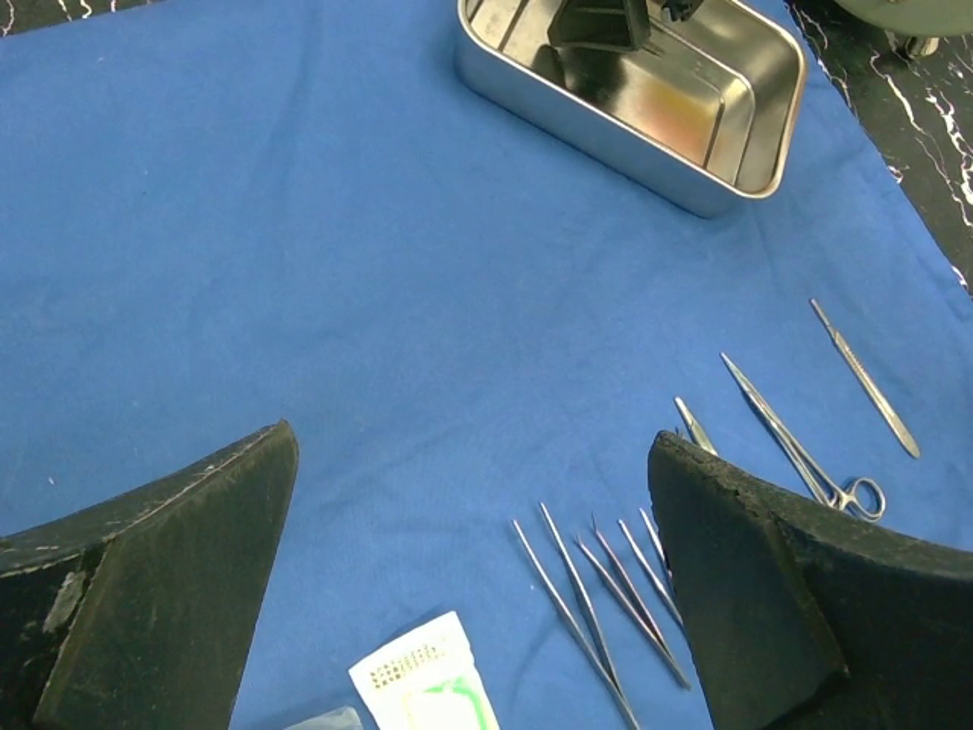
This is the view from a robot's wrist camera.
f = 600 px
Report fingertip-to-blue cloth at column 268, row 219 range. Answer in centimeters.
Around 24.3 cm
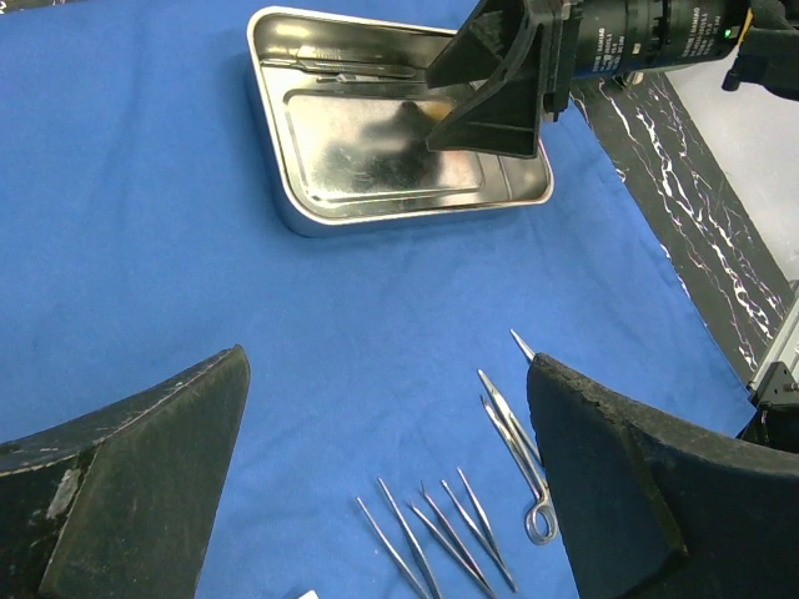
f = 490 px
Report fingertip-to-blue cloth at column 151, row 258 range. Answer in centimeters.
Around 20.9 cm
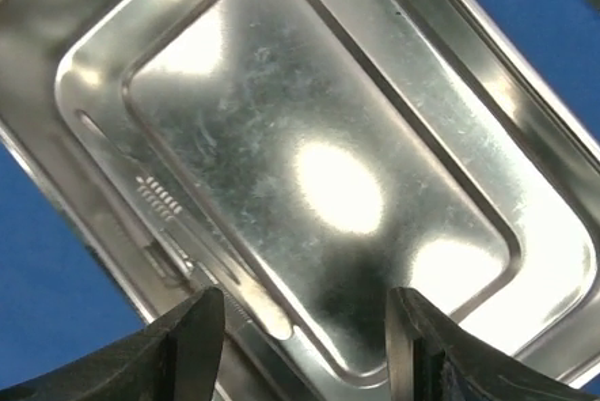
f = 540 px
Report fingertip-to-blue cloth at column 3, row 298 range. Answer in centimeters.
Around 16.6 cm
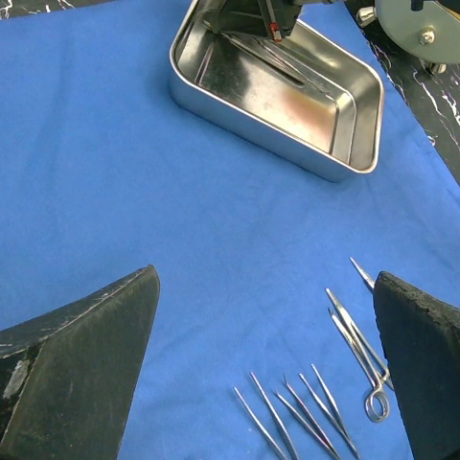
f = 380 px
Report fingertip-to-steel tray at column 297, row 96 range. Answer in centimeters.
Around 35.2 cm
